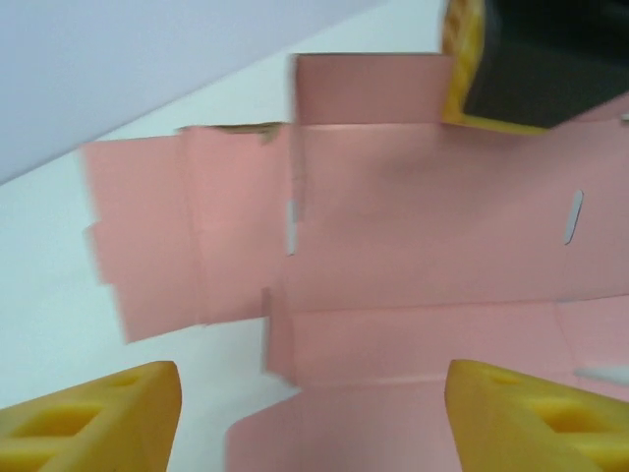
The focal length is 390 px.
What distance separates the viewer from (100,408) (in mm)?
69

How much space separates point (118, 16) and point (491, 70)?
480mm

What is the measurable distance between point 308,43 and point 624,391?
0.54 metres

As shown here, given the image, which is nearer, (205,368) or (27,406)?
(27,406)

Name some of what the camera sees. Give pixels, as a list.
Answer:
- paper box (413,245)

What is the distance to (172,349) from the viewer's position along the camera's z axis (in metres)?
0.29

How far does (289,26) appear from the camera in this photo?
1.766 ft

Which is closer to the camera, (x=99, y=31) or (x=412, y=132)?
(x=412, y=132)

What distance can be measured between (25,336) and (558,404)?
0.40 meters

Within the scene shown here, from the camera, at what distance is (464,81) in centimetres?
12.6

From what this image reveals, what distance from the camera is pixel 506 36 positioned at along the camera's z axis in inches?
4.07

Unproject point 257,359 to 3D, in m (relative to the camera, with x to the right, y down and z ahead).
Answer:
(-0.038, 0.086, 0.268)

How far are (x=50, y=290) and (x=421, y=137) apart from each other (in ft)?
1.19

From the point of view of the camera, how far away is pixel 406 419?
0.725ft

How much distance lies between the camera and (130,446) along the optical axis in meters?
0.07

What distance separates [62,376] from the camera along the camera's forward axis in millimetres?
297

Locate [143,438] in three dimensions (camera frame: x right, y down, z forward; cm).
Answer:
(-3.3, 4.0, 7.5)

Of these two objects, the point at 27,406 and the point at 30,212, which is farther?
the point at 30,212
